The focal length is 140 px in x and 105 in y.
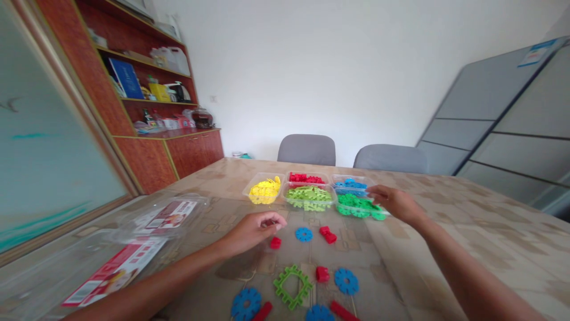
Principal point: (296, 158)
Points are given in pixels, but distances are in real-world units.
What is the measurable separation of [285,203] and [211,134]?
1607mm

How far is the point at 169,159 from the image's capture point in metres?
1.178

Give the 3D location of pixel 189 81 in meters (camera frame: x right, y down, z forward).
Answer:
(-1.111, -1.066, 1.456)

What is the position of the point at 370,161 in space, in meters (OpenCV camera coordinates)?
(0.424, 0.021, 0.800)

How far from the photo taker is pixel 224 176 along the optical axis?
0.585 m

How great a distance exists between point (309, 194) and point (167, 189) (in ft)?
1.595

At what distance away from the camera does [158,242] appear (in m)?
0.282

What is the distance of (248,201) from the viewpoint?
17.21 inches

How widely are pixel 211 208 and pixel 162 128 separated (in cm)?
155.6

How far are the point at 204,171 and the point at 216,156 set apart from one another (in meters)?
1.327

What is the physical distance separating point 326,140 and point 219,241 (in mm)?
919

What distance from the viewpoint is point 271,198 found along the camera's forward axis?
431mm

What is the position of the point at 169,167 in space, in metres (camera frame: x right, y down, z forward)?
(-1.097, 0.100, 1.215)

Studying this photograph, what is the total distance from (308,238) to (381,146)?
74.6 cm

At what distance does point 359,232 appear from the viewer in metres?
0.347

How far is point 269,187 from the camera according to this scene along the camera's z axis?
470 mm

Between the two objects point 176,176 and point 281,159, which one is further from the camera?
point 176,176

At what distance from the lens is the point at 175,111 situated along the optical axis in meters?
1.526

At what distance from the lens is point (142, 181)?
1.332 meters

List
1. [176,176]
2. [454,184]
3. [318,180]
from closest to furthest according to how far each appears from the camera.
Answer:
[318,180] → [454,184] → [176,176]

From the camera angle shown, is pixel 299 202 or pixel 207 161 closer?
pixel 299 202

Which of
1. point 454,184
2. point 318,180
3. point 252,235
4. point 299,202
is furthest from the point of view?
point 454,184

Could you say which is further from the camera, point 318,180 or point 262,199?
point 318,180
